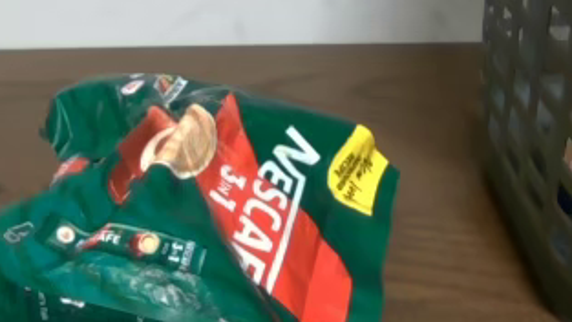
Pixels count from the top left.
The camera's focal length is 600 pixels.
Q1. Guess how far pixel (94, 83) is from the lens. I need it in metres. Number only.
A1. 0.355

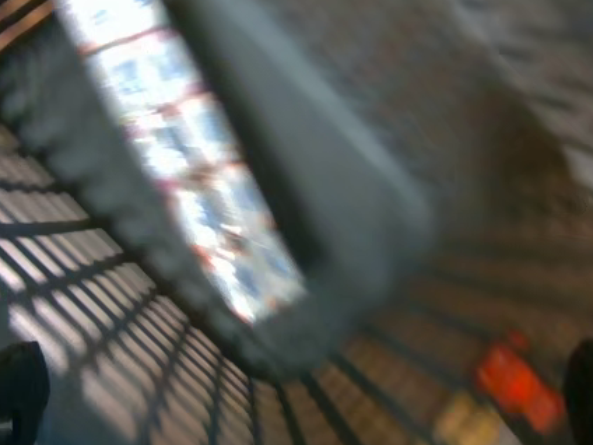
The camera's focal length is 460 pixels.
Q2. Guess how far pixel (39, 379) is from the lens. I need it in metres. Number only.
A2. 0.096

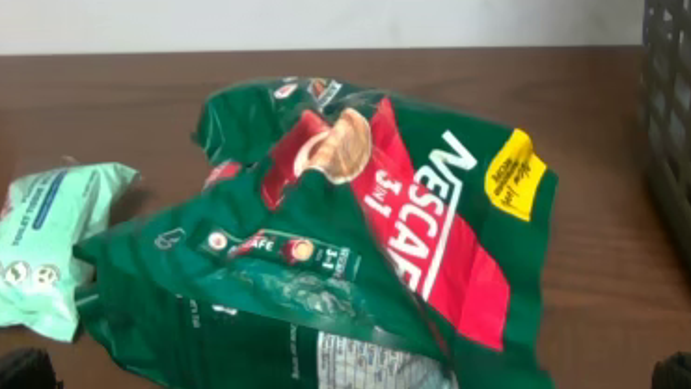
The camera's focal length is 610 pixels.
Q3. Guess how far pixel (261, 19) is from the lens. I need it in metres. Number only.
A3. 0.614

